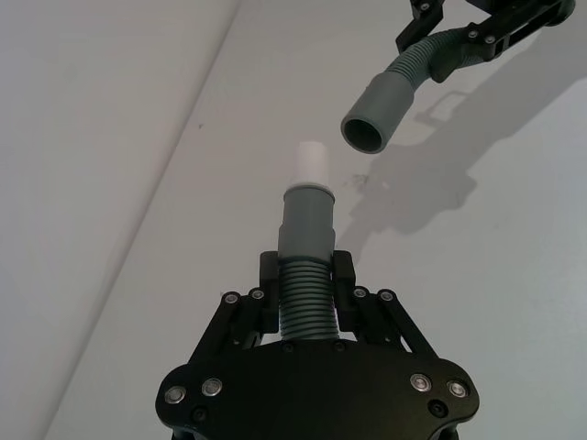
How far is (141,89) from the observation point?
0.523m

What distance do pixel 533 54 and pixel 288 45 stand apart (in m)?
0.311

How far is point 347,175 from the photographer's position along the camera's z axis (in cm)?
37.5

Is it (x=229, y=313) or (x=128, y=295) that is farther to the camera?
(x=128, y=295)

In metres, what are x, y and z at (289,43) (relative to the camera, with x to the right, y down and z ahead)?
(-0.005, -0.259, 0.522)

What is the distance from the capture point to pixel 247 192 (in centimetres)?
42.7

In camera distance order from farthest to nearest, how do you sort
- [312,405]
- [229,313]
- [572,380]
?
1. [572,380]
2. [229,313]
3. [312,405]

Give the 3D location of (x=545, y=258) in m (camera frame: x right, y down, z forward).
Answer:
(0.192, 0.028, 0.272)

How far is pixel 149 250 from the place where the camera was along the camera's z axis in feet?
1.494

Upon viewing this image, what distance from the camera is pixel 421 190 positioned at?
33.3 cm

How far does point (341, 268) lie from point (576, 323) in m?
0.204

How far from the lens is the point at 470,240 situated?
298 mm

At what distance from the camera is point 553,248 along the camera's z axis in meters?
0.272

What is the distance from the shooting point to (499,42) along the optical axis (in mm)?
192

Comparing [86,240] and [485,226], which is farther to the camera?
[86,240]

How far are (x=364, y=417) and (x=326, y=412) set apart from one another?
10mm

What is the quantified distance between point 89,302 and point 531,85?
52.4 centimetres

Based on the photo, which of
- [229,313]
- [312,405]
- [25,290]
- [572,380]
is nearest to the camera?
[312,405]

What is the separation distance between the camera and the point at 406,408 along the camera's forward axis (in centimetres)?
9.9

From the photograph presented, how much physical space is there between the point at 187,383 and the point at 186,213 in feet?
1.217

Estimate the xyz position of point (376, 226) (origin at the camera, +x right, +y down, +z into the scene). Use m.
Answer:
(0.078, 0.005, 0.337)

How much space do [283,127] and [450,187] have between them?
21.6 centimetres

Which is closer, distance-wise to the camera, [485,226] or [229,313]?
[229,313]
